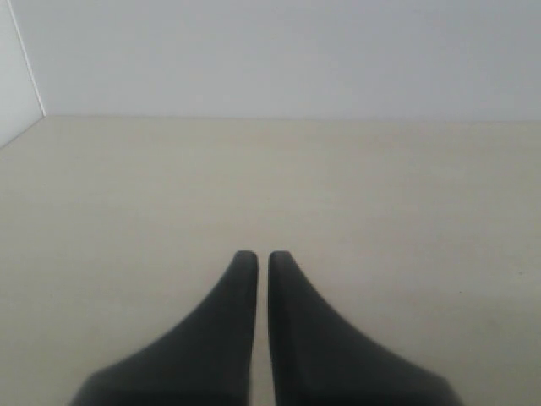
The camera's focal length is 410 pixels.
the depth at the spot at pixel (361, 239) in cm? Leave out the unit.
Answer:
42.9
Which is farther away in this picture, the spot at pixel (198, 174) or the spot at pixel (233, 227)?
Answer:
spot at pixel (198, 174)
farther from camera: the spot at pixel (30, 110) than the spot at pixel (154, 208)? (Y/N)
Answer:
Y
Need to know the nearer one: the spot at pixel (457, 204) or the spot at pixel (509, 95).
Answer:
spot at pixel (457, 204)
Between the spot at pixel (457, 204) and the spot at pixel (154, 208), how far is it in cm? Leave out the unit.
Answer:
35.0
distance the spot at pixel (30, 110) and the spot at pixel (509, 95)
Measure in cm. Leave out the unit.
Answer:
77.4
